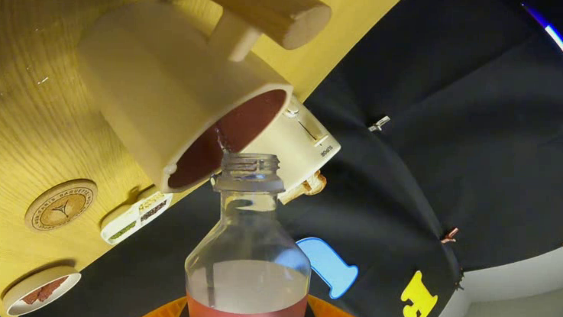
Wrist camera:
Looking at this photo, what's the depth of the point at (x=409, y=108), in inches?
40.9 in.
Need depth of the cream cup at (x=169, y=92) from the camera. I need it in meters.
0.079 m.
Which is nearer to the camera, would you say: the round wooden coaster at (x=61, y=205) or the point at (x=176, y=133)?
The point at (x=176, y=133).
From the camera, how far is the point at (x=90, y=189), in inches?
7.8 in.
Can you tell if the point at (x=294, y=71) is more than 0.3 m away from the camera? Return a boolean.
True
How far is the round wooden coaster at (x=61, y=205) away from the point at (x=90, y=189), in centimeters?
3.9 cm.
